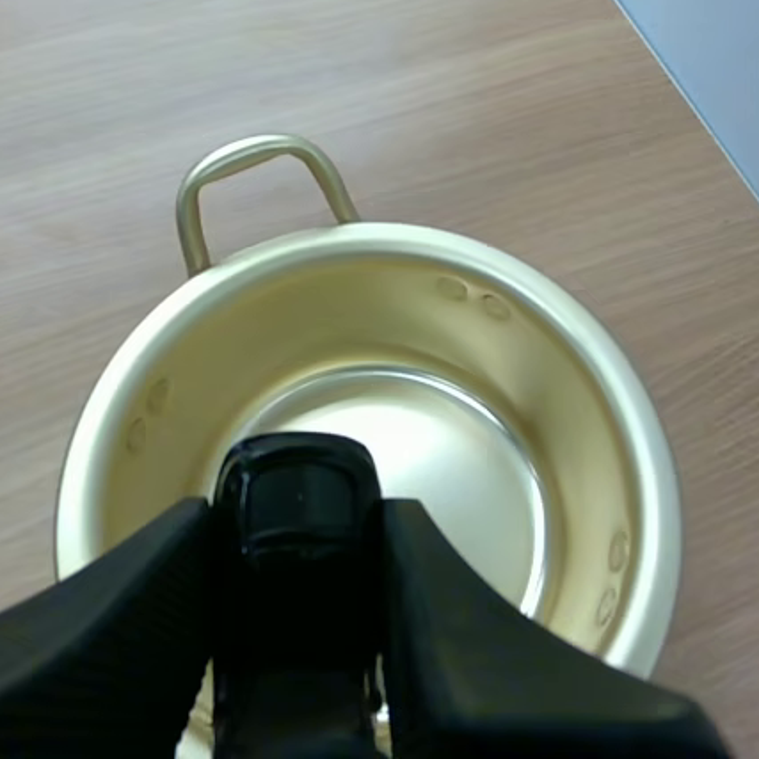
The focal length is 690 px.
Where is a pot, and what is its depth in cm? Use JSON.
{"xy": [406, 340], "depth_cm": 24.3}
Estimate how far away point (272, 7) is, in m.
0.37
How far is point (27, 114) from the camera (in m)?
0.34
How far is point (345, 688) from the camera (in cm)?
10.3
